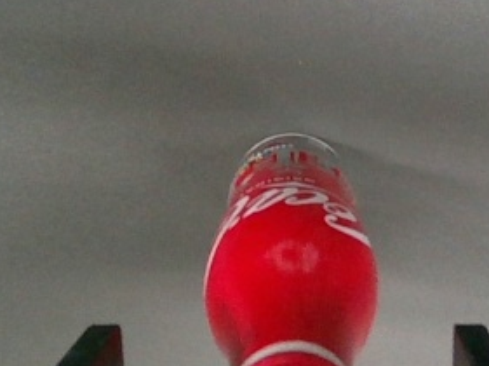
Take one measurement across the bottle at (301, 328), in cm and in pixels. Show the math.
True span ≈ 4.3 cm
Edges: (211, 328), (369, 328)
Span in pixels = 369 − 211 = 158 px
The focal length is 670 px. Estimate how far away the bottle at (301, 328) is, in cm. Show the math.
Depth = focal length × true span ÷ span in pixels = 670 × 4.3 ÷ 158 = 18.2 cm
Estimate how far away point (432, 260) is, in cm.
31.3
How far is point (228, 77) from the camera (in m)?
0.294
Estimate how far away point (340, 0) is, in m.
0.291
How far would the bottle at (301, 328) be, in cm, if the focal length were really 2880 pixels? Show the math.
Depth = focal length × true span ÷ span in pixels = 2880 × 4.3 ÷ 158 = 78.4 cm
